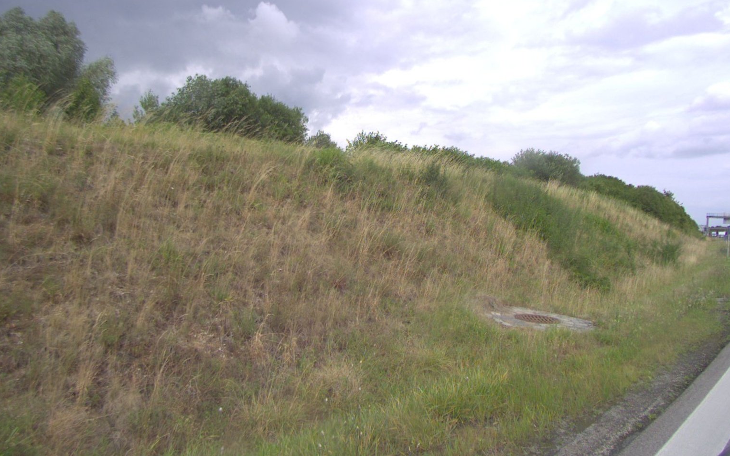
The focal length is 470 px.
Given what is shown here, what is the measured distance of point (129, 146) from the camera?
8723mm

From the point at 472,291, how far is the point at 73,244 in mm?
6831

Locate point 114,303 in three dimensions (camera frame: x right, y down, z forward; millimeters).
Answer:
(-2869, 839, 5284)

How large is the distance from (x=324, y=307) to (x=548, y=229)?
11718mm

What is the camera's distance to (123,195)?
7.09 m

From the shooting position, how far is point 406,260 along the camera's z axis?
380 inches

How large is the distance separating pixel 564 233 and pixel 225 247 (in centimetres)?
1285

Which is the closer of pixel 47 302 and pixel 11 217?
pixel 47 302

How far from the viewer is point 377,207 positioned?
38.0 feet

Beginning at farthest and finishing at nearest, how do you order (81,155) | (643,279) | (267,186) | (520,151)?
(520,151) > (643,279) > (267,186) > (81,155)

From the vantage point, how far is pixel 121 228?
6519mm

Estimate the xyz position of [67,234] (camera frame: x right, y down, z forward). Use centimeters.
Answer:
(-389, 8, 600)

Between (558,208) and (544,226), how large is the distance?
361cm

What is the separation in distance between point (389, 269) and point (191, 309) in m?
4.10

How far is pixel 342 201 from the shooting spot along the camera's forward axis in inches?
437

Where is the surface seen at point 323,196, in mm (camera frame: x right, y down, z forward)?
(-952, -702, 10865)

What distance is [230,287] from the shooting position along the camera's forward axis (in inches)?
264

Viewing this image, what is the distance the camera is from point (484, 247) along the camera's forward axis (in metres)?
12.9

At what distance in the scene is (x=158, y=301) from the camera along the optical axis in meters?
5.84

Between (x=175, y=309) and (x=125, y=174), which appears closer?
(x=175, y=309)

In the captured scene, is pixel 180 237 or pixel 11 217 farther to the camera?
pixel 180 237

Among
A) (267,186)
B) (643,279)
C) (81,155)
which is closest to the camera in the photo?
(81,155)

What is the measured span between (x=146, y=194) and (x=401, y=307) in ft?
15.0
